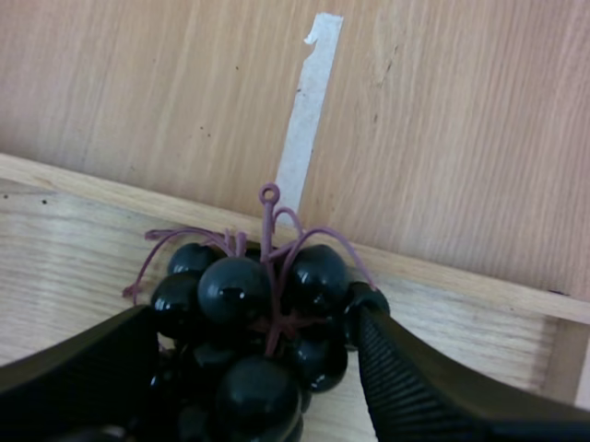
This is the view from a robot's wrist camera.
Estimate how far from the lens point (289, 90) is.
Approx. 15.0 centimeters.
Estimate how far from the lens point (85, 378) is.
Approx. 7.6 centimeters.
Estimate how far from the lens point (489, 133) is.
Approx. 15.3 centimeters.
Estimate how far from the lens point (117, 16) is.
Approx. 14.8 centimeters.
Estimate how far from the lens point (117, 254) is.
Approx. 14.1 centimeters.
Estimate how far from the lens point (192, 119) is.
Approx. 15.0 centimeters.
